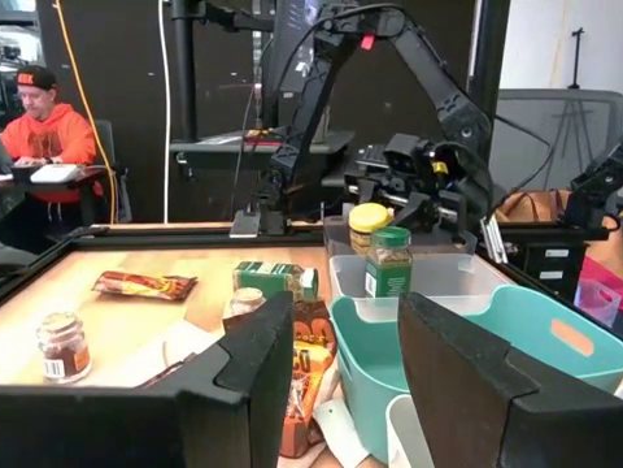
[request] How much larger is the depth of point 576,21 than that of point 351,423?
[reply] 264.2 centimeters
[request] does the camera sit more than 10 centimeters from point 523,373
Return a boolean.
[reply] false
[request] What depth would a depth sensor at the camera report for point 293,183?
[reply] 74.8 centimeters
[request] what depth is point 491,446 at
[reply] 6.2 centimeters
